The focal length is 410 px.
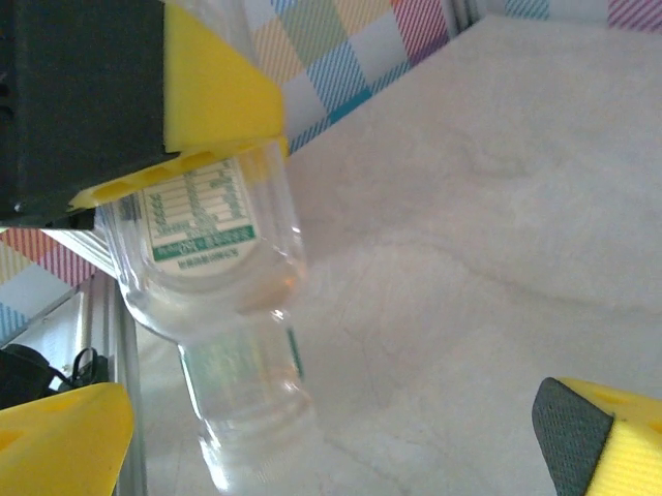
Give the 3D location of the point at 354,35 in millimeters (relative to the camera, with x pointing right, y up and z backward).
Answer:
(45, 344, -649)

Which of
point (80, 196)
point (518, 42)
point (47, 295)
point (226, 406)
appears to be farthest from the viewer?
point (47, 295)

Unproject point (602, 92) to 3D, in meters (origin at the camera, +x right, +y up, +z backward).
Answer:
(0.293, 0.167, -0.426)

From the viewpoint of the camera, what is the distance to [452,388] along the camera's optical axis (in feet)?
0.986

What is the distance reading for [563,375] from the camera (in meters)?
0.273

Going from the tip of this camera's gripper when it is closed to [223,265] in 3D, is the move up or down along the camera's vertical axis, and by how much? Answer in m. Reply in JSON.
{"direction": "up", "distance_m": 0.030}

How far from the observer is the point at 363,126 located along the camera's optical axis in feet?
1.949

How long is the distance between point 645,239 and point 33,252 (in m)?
0.760

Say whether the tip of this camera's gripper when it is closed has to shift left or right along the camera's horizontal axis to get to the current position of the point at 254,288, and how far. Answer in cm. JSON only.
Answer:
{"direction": "left", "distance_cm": 2.4}

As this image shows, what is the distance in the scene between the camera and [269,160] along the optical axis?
12.4 cm

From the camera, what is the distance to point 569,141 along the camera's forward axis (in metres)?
0.403

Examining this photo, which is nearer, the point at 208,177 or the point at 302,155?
the point at 208,177

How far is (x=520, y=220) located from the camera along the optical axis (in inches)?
14.50

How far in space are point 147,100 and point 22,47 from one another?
0.093ft

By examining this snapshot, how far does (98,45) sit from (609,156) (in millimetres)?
420

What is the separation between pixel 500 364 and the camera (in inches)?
11.66

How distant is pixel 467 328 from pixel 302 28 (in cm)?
51.2

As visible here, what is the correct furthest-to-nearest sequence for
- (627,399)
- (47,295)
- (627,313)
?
(47,295)
(627,313)
(627,399)

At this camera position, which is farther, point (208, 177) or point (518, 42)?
point (518, 42)

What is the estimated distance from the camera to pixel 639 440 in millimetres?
63

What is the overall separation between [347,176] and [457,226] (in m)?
0.185

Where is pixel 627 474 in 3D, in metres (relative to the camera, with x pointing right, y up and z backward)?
(0.049, -0.037, -0.066)

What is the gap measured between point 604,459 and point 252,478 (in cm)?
10.2

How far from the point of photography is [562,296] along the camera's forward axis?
12.13 inches

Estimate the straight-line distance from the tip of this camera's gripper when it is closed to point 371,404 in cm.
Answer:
24.6

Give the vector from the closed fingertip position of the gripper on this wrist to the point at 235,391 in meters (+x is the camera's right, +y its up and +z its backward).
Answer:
(-0.031, -0.011, -0.039)
